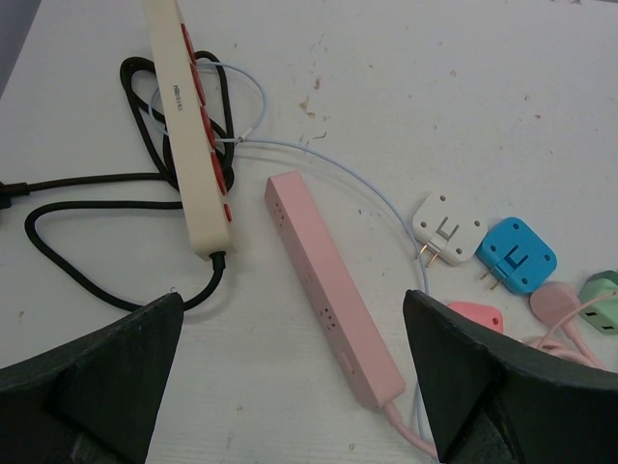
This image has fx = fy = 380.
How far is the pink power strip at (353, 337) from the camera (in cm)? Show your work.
Actual span: about 22.9 cm
Edges: (273, 176), (403, 437)
Apparent span = sqrt((403 - 273)^2 + (437 - 176)^2) = 292 px
Depth = focal length * actual span / apparent span = 380 * 22.9 / 292 = 29.8 cm
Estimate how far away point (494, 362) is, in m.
0.079
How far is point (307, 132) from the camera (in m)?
0.386
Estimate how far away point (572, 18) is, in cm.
48.7
